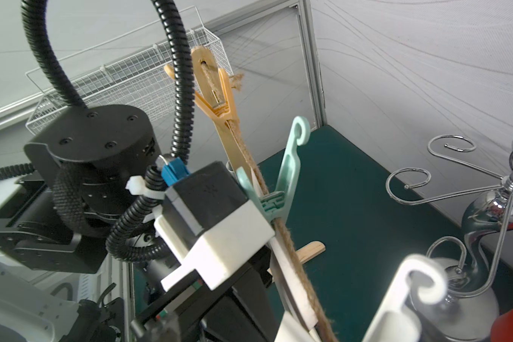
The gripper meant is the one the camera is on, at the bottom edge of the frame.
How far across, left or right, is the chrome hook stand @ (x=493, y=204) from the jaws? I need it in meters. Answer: 0.233 meters to the right.
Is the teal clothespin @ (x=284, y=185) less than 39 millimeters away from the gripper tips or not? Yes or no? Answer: No.
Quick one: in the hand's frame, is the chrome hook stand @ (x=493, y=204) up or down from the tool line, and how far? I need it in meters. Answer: 0.063 meters down.
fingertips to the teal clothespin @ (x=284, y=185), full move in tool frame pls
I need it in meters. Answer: 0.003 meters to the left, 0.022 meters up, 0.066 meters forward.
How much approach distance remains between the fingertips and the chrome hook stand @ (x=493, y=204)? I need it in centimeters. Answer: 18.9 centimeters.
